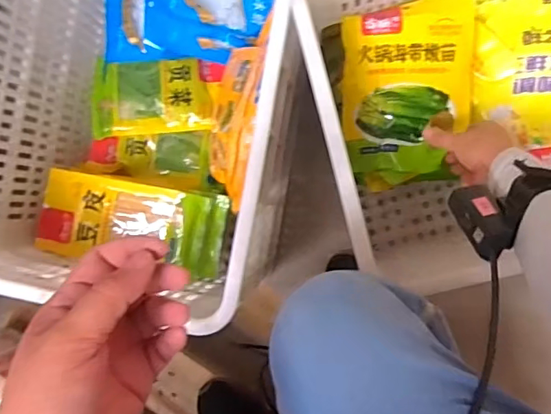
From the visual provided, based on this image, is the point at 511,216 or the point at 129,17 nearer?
the point at 511,216

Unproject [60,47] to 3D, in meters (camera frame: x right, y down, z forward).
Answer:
(-0.298, -0.222, 0.706)

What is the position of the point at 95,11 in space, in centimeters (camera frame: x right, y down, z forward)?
(-27.8, -30.2, 78.5)

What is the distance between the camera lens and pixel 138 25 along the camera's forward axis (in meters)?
0.783

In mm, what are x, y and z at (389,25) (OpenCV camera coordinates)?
(141, -224, 629)

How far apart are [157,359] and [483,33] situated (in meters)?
0.592

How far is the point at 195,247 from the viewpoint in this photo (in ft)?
2.206

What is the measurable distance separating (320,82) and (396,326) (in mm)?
266

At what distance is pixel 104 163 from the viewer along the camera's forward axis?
0.756 meters

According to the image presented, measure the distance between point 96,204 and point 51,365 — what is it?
50.4cm

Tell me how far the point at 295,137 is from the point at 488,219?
1.352ft

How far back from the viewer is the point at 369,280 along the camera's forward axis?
0.344 meters

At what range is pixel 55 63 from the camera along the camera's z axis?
0.702m

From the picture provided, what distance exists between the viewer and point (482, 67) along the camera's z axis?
65.5 cm

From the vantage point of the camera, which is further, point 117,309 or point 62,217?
point 62,217

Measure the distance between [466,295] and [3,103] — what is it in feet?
1.857

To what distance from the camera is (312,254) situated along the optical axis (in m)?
0.818

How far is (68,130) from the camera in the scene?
761 mm

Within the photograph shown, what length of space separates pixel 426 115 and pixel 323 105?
0.200 m

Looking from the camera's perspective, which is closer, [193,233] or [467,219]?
[467,219]

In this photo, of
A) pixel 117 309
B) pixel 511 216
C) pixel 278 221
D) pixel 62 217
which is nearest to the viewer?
pixel 117 309

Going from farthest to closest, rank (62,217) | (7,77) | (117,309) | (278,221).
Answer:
1. (278,221)
2. (62,217)
3. (7,77)
4. (117,309)

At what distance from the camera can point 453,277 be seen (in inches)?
19.53
